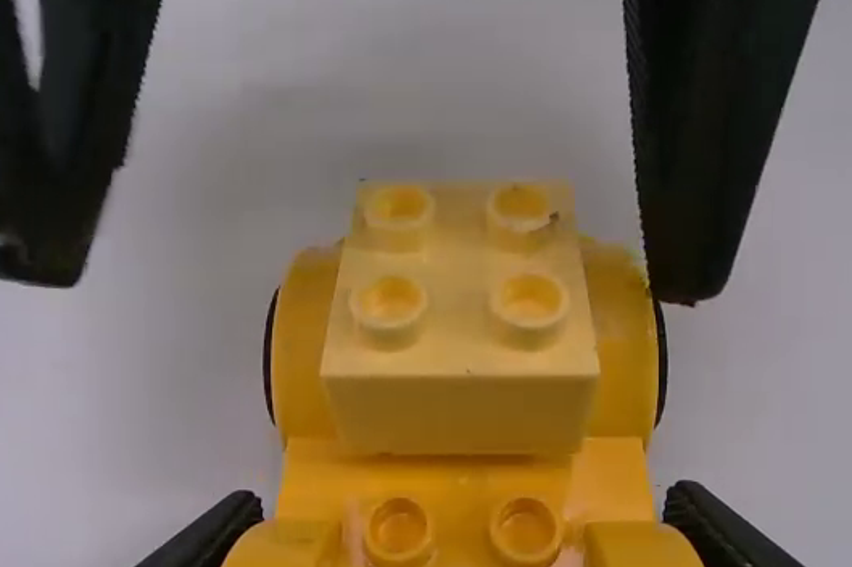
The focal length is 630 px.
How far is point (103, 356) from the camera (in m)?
0.124
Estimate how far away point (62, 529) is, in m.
0.103
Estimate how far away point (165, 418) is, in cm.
11.6
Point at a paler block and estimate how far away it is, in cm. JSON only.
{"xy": [459, 409], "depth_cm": 7.8}
